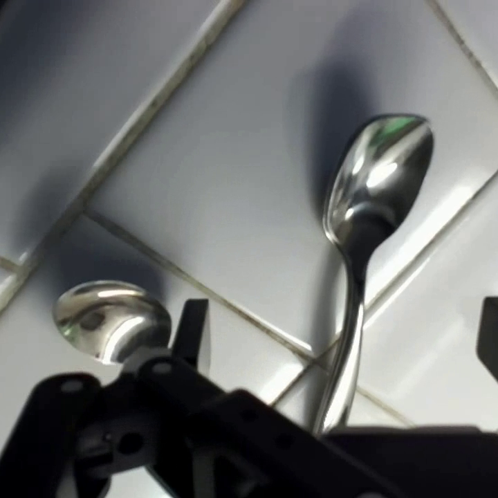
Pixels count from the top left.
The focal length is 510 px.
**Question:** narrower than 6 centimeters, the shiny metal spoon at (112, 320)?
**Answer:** yes

